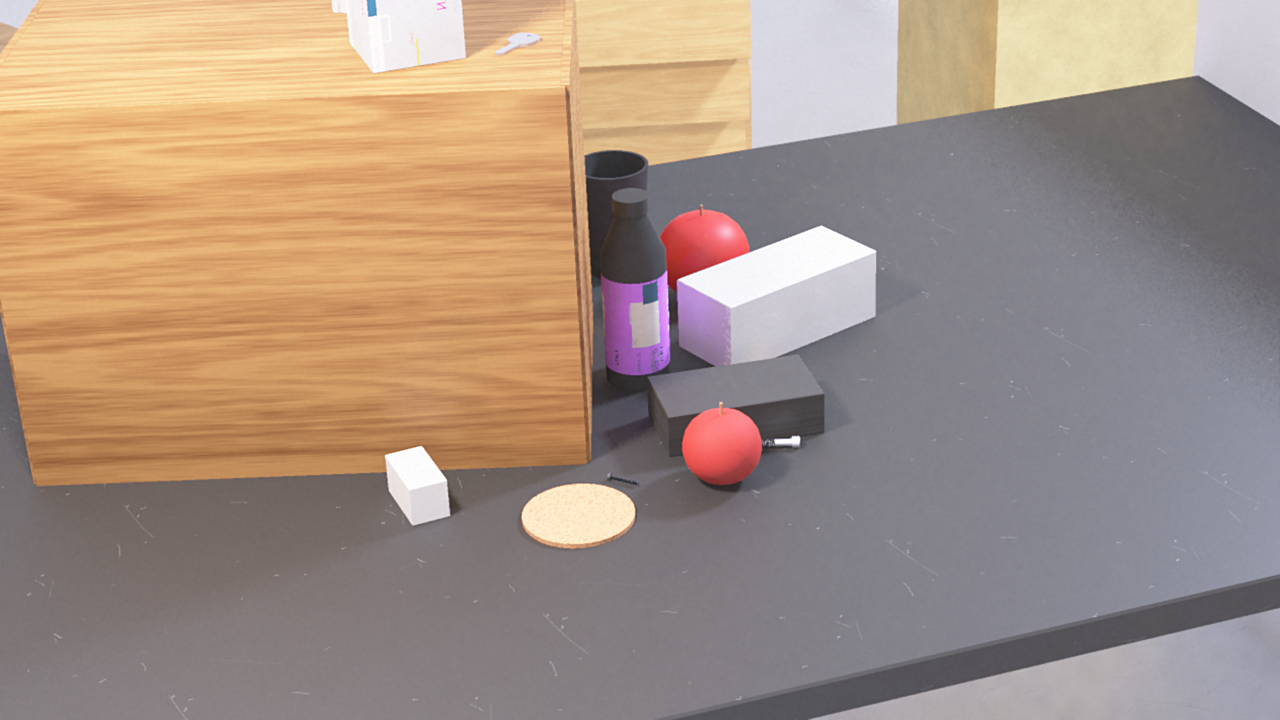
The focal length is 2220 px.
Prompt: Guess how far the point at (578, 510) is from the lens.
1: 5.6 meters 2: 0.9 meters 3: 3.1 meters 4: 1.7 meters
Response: 4: 1.7 meters

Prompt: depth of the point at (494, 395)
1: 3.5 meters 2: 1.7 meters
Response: 2: 1.7 meters

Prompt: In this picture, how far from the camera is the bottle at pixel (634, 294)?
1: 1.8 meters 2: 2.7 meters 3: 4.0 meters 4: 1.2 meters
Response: 1: 1.8 meters

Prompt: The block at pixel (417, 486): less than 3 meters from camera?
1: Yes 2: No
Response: 1: Yes

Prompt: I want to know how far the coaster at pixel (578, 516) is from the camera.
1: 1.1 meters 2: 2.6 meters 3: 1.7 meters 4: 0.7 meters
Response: 3: 1.7 meters

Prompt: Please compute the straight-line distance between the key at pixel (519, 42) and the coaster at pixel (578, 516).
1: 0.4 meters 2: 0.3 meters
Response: 1: 0.4 meters

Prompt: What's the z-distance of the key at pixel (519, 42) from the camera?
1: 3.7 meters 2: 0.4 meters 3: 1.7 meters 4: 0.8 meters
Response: 3: 1.7 meters

